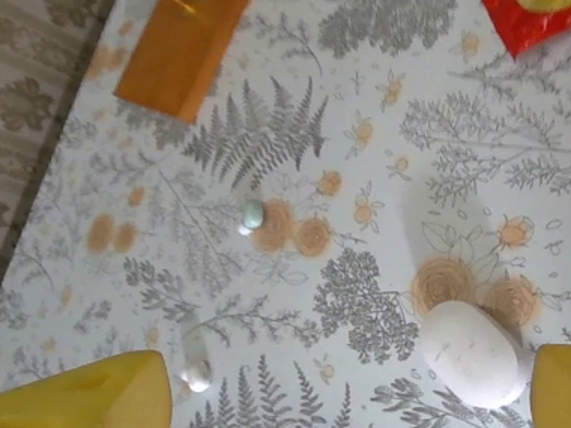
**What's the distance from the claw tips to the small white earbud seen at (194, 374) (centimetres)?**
36.4

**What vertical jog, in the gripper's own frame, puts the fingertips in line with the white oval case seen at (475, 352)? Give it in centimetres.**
down 14.4

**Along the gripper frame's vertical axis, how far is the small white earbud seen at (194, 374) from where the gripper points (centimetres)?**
down 24.8

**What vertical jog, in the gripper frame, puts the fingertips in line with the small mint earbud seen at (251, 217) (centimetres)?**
down 15.6

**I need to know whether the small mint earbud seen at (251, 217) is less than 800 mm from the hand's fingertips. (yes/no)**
Yes.

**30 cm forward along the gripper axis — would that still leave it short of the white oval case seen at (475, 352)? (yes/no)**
No.

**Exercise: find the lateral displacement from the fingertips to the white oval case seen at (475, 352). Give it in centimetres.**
right 6.7

